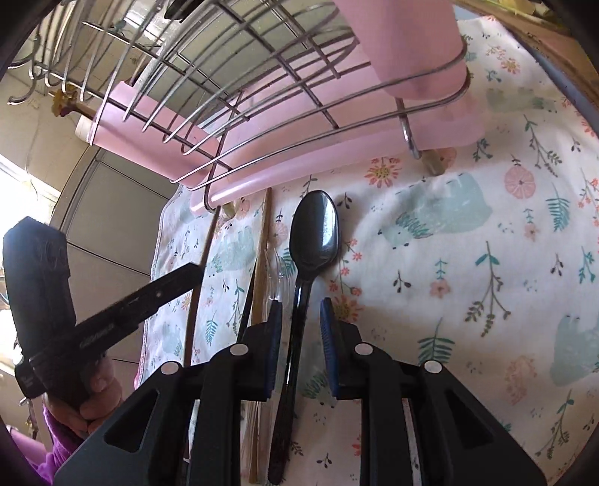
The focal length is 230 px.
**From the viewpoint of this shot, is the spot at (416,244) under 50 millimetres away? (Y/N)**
N.

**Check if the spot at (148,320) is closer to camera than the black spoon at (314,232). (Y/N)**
N.

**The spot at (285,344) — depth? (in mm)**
About 140 millimetres.

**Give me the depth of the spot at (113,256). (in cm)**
Its depth is about 65.7 centimetres.

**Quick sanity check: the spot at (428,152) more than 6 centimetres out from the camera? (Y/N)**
Y.

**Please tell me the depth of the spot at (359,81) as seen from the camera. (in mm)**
The depth is 125 millimetres.

